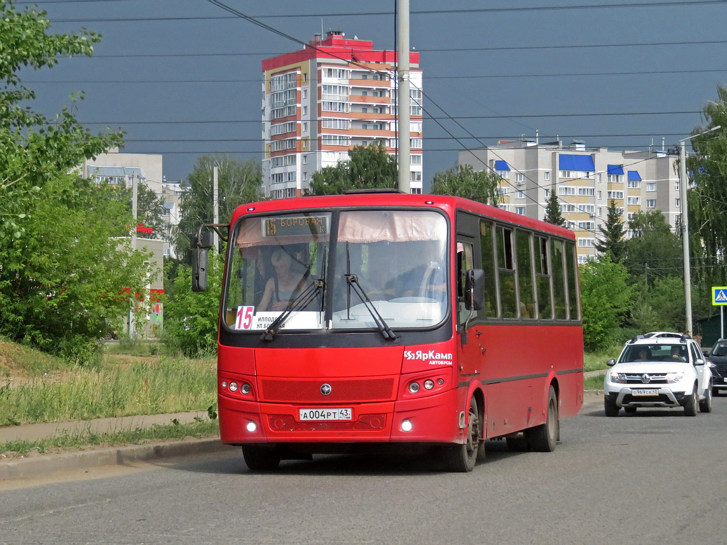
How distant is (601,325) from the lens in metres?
48.8

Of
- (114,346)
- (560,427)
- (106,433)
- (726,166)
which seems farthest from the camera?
(726,166)

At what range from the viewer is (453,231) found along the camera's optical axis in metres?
12.1

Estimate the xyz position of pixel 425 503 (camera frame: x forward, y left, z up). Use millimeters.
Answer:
(9711, -500, -1876)

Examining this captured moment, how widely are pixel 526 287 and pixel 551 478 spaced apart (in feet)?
10.9

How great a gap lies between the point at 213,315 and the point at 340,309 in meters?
25.7

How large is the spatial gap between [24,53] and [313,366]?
10117mm

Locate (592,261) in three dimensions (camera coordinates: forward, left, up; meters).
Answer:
(49.62, -9.48, 0.45)

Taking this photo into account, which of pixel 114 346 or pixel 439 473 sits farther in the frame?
pixel 114 346

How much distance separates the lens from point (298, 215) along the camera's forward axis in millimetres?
12359

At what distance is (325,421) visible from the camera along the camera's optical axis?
1161 cm

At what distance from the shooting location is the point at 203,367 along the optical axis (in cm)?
2792

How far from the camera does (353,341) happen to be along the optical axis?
38.2 feet

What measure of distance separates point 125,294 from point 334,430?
719 inches

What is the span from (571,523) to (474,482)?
107 inches

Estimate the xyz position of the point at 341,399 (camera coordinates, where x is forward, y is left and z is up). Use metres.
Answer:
(11.60, 0.22, -1.23)

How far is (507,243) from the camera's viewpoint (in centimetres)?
1409

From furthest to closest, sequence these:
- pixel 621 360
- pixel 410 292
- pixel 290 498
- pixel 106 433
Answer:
pixel 621 360 > pixel 106 433 > pixel 410 292 > pixel 290 498

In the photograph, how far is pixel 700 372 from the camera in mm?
25547

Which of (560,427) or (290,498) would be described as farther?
(560,427)

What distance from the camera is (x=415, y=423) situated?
1151 cm

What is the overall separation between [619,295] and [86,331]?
981 inches

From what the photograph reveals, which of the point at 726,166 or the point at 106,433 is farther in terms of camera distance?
the point at 726,166
